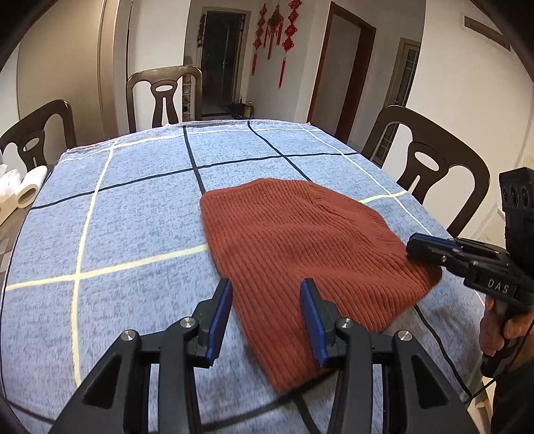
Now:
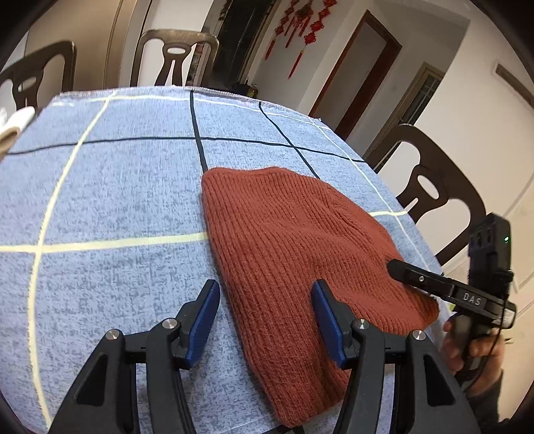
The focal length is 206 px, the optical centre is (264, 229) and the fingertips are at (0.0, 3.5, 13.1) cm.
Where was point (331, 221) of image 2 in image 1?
[313, 214]
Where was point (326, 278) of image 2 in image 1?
[306, 263]
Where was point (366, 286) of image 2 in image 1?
[350, 263]
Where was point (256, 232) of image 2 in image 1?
[243, 235]
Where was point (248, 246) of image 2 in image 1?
[237, 246]
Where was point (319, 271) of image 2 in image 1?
[298, 256]
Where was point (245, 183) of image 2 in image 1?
[235, 198]
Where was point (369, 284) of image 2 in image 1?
[354, 261]
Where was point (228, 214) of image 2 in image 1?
[221, 226]
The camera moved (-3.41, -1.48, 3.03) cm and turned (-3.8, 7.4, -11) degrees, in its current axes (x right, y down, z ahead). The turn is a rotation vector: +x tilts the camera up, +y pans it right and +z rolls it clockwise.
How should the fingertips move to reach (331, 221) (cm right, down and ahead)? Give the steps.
Match in image 1: (313, 214)
Lens distortion: small
Without the rotation = (313, 214) rotated by (3.8, -7.4, 11) degrees = (289, 208)
Shift in x = 289 - 331 = -42 px
Pixels from centre = 289 - 264 = 25 px
Depth = (focal length * move right - pixels from centre * move ahead) / shift = (206 * (-3.41) - 25 * 3.03) / (-42) = (-702.46 - 75.75) / (-42) = -778.21 / (-42) = 18.5 cm
Right of the camera ≈ 6.3 cm
Down from the camera ≈ -0.7 cm
From the fingertips = (right, down, depth) - fingertips = (6.3, -0.7, 18.5) - (0.0, 3.5, 13.1) = (6.3, -4.2, 5.4) cm
Between the fingers? no
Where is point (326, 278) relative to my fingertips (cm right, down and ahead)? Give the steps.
Match in image 1: (306, 263)
Lens distortion: small
Without the rotation = (306, 263) rotated by (3.8, -7.4, 11) degrees = (273, 253)
Shift in x = 273 - 326 = -53 px
Pixels from centre = 273 - 264 = 9 px
Depth = (focal length * move right - pixels from centre * move ahead) / shift = (206 * (-3.41) - 9 * 3.03) / (-53) = (-702.46 - 27.27) / (-53) = -729.73 / (-53) = 13.8 cm
Right of the camera ≈ 4.4 cm
Down from the camera ≈ 3.5 cm
From the fingertips = (right, down, depth) - fingertips = (4.4, 3.5, 13.8) - (0.0, 3.5, 13.1) = (4.4, 0.0, 0.7) cm
Between the fingers? maybe
